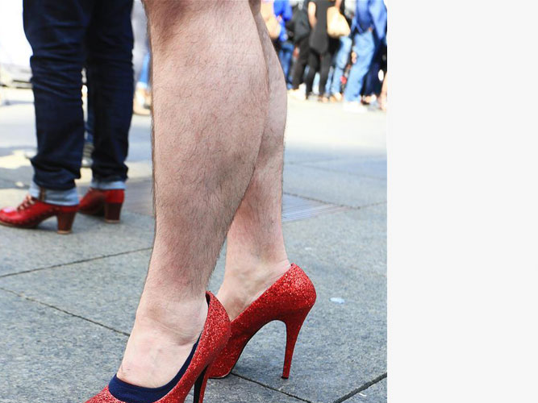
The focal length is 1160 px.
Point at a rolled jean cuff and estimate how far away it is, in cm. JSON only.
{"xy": [55, 195], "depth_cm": 324.8}
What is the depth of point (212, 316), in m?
1.856
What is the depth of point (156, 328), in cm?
181.3
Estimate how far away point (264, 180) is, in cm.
205.6
